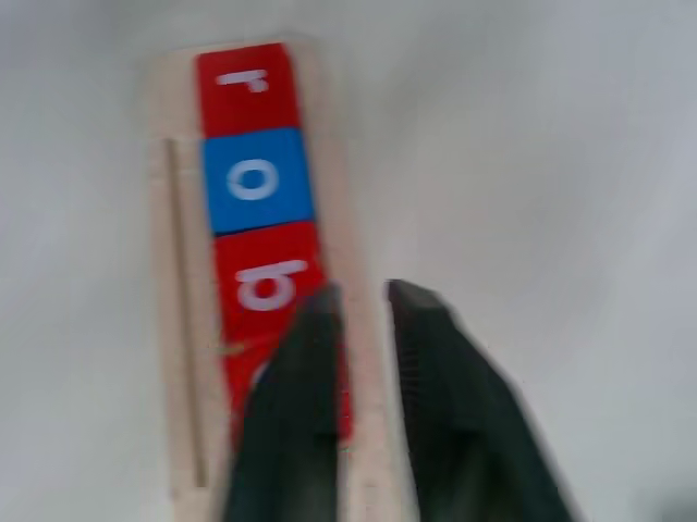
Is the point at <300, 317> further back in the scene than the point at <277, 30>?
No
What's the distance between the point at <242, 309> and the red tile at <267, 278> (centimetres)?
1.0cm
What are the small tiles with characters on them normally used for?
Spelling out words
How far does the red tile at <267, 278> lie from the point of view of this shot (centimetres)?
11.6cm
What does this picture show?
A dark two-fingered gripper is over a light wooden holder containing a row of red and blue letter tiles on a pale surface.
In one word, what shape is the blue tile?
Square
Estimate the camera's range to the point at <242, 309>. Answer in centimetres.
11.5cm
